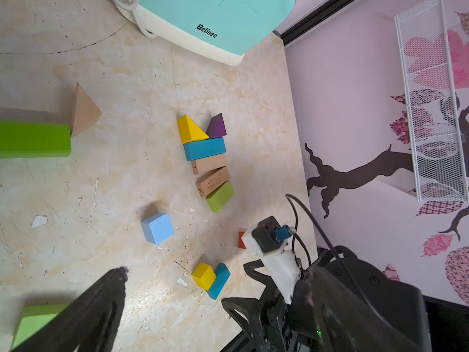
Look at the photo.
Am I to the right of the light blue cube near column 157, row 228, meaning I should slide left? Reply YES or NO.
YES
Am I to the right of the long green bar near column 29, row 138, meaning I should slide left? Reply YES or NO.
YES
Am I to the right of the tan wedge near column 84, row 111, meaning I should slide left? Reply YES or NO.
YES
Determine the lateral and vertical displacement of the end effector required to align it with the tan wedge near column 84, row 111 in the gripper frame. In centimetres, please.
left: 15.0 cm, then up: 4.2 cm
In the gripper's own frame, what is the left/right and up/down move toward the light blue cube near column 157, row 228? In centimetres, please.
left: 7.6 cm, then down: 9.9 cm
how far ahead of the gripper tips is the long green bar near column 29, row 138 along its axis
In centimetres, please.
12.1 cm
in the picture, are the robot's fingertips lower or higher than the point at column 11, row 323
higher
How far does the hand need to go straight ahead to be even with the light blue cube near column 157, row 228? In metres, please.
0.142 m
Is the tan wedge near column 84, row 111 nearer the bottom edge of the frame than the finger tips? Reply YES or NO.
NO
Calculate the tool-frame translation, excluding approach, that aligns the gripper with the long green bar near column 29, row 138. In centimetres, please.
left: 18.0 cm, then up: 2.6 cm
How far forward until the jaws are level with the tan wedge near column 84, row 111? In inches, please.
6.6 in
